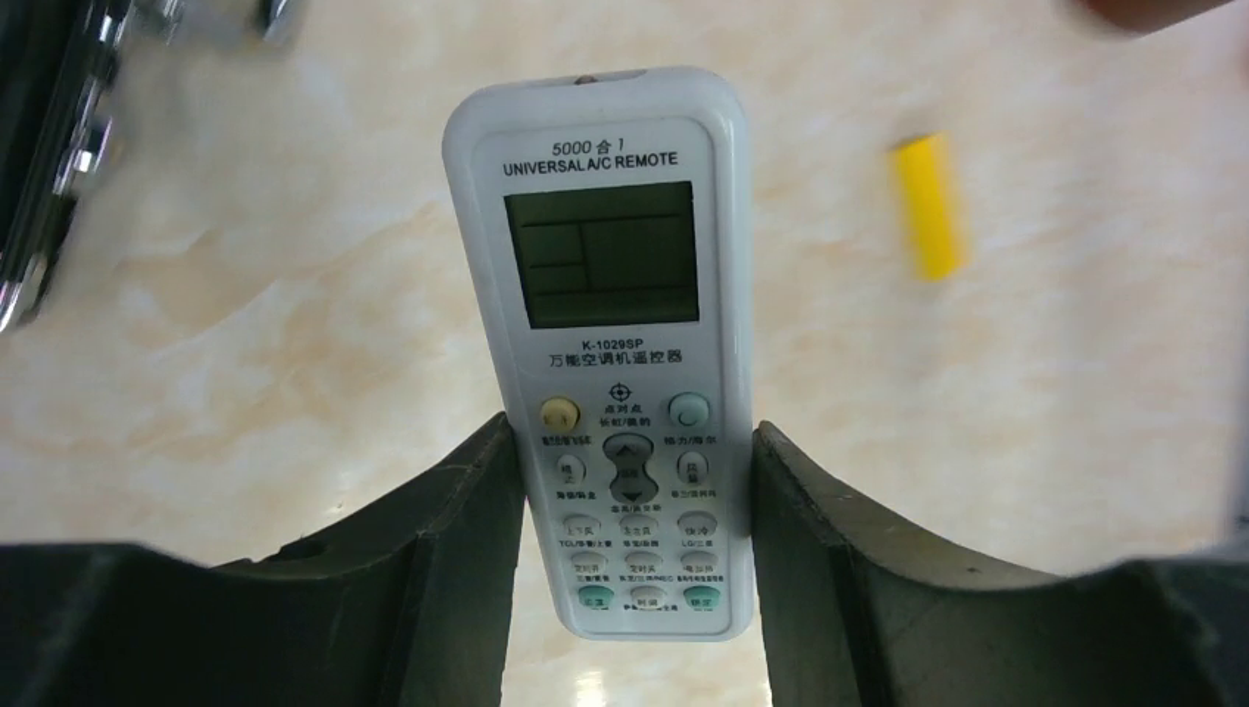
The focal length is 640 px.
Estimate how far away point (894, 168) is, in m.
0.336
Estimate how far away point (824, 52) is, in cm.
30.6
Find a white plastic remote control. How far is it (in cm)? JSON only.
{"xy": [595, 161], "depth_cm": 9.7}
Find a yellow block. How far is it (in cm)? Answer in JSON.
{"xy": [921, 168], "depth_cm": 32.9}
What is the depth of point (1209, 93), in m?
0.465
